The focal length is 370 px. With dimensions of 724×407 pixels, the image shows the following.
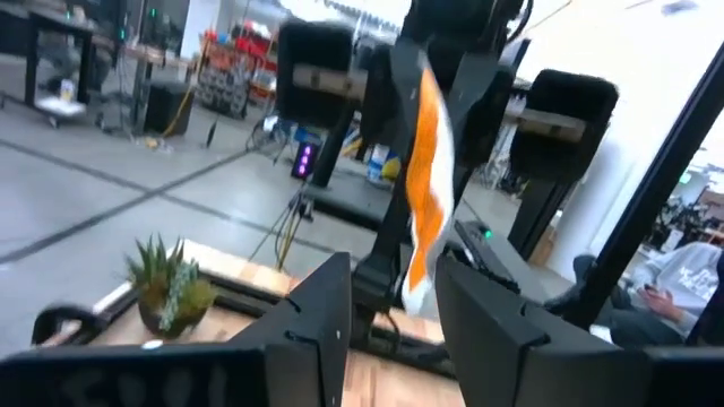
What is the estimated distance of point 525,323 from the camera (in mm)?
66

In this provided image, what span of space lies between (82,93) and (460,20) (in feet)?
16.029

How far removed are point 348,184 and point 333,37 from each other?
0.924m

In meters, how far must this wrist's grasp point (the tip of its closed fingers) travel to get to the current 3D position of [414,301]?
0.030

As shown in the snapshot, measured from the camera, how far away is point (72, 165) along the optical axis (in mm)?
2883

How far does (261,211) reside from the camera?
3.311 m

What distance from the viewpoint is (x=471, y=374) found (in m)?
0.081

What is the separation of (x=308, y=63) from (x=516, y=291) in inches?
36.73

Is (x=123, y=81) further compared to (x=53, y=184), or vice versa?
(x=123, y=81)

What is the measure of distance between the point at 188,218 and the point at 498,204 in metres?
4.094

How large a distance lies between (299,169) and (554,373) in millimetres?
4694

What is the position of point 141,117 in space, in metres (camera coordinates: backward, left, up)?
(-4.169, 2.560, 1.034)

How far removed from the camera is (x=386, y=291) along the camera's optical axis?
0.636m

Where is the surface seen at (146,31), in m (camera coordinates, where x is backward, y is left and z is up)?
(-4.109, 2.477, 1.995)

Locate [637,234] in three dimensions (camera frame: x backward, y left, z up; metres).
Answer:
(-0.573, -0.430, -0.043)

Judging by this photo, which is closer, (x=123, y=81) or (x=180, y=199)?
(x=180, y=199)

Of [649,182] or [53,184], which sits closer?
[649,182]

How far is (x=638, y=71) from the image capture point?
3718 mm

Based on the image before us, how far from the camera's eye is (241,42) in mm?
4710

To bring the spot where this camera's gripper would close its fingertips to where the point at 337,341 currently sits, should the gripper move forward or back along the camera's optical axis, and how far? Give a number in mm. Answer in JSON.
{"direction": "back", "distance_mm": 28}

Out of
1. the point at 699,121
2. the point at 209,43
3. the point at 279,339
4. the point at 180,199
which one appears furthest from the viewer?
the point at 209,43

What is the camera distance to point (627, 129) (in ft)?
12.615

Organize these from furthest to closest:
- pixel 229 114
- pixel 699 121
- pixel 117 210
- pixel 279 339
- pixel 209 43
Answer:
pixel 229 114, pixel 209 43, pixel 117 210, pixel 699 121, pixel 279 339

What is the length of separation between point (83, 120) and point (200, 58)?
1.609 m

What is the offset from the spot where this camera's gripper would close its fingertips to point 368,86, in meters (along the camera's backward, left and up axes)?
(-0.088, 0.008, 0.084)

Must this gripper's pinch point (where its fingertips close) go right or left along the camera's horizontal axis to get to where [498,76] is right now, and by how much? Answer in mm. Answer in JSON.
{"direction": "right", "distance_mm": 58}

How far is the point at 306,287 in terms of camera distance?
0.081 metres
